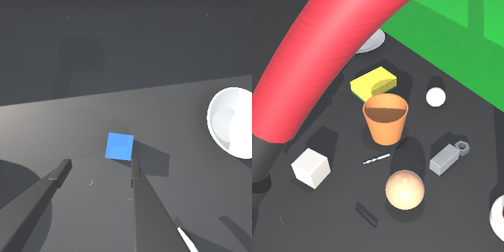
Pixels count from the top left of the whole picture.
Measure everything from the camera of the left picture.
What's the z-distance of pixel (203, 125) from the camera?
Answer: Roughly 254 mm
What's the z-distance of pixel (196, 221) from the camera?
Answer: Roughly 220 mm
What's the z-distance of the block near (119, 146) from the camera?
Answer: Roughly 202 mm
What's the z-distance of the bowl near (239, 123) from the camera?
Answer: Roughly 255 mm
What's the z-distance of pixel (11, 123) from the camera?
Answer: Roughly 236 mm
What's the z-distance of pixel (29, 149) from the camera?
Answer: Roughly 230 mm
